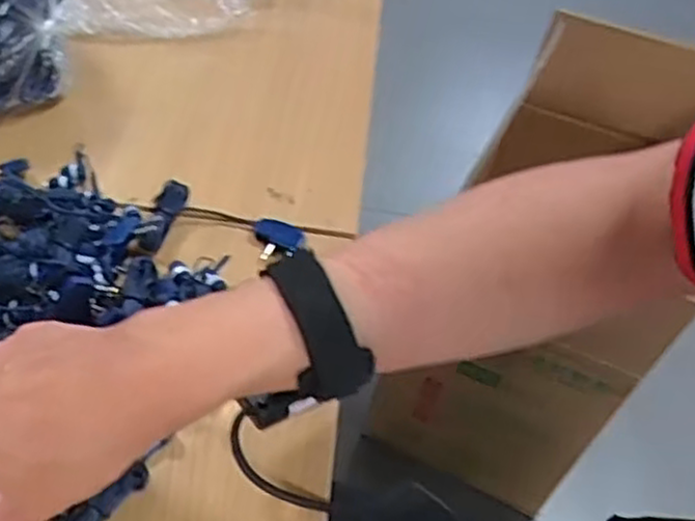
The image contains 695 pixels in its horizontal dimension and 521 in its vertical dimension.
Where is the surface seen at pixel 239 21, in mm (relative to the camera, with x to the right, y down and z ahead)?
(-97, -210, 666)

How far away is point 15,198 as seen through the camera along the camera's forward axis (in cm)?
46.2

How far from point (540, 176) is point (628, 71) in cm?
92.4

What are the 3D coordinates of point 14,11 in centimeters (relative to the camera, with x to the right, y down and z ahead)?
(-23.4, -17.4, 51.2)

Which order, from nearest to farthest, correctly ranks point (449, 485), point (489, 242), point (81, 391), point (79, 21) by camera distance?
point (81, 391) → point (489, 242) → point (79, 21) → point (449, 485)

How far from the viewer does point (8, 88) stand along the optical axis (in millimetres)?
535

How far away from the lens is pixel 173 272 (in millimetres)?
470

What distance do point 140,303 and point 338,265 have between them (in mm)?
156

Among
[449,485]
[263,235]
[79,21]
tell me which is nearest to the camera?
[263,235]

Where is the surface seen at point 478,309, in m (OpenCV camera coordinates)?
(0.058, 0.022, 0.353)

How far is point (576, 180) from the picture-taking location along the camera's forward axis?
364 millimetres

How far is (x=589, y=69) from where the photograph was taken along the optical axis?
1.184 m

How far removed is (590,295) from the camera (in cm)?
36.6

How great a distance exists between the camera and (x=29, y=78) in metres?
0.549

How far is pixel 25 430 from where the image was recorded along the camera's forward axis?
29.7 cm

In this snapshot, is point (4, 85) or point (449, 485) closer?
point (4, 85)

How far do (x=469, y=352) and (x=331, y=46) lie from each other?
0.440 meters

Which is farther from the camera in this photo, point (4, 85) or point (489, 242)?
point (4, 85)

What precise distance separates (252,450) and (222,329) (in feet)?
0.394

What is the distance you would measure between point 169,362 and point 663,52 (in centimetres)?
109.3

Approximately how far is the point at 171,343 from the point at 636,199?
8.30 inches

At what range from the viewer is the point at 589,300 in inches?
14.46

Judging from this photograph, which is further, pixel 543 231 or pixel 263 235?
pixel 263 235
